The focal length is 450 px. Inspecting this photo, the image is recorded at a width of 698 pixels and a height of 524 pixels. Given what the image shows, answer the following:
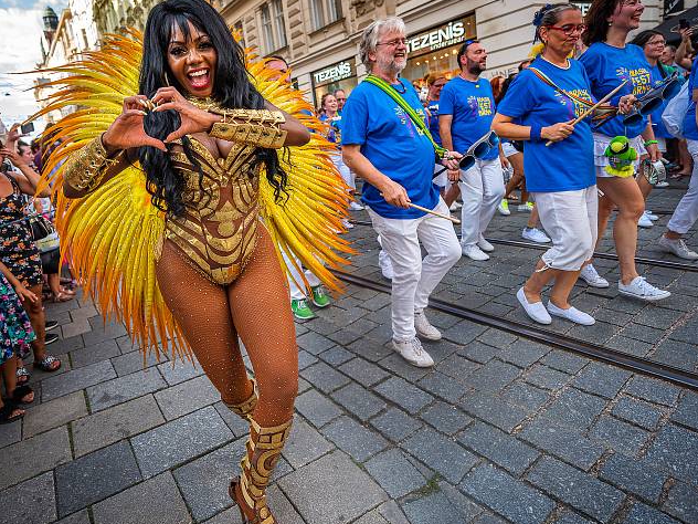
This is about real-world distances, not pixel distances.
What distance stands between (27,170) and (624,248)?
16.8 feet

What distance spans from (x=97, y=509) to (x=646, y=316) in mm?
3841

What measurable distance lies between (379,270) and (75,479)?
3.69 meters

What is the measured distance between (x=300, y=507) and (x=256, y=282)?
1.08 metres

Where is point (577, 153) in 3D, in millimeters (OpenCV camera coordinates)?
(1609, -769, 3270)

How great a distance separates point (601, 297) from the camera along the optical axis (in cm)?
397

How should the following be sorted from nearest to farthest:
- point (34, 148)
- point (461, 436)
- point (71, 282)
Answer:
1. point (461, 436)
2. point (71, 282)
3. point (34, 148)

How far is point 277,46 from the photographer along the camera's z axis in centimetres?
2154

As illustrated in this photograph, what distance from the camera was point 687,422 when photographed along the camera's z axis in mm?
2373

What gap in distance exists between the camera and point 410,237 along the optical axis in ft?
10.1

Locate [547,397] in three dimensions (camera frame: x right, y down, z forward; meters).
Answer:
(1.16, 0.80, 2.69)

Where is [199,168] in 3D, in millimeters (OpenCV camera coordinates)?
(-560, -348, 1672)

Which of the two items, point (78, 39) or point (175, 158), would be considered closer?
point (175, 158)

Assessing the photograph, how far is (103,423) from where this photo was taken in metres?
2.83

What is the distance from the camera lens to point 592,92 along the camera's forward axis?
12.5 feet

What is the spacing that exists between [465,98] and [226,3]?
23401mm

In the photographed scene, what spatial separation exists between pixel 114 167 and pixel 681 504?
265 centimetres

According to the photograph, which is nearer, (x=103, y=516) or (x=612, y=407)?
(x=103, y=516)

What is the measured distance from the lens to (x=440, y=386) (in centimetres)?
292

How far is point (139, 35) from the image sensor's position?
2.04 meters

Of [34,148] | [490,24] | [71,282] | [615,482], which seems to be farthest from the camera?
[490,24]

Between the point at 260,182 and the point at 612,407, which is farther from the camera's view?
the point at 612,407

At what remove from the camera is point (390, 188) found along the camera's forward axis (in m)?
2.79
